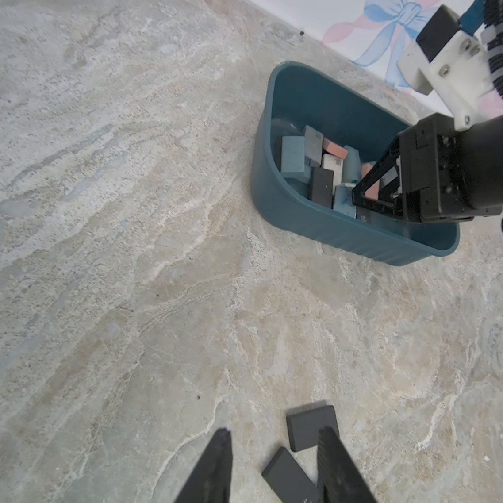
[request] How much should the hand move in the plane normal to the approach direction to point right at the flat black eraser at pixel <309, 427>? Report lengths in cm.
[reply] Right: 2.7 centimeters / down: 13.1 centimeters.
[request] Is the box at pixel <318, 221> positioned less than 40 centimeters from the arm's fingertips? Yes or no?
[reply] Yes.
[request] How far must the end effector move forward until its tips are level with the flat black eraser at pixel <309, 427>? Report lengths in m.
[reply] Approx. 0.102 meters.
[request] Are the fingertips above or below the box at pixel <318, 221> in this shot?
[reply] Below.
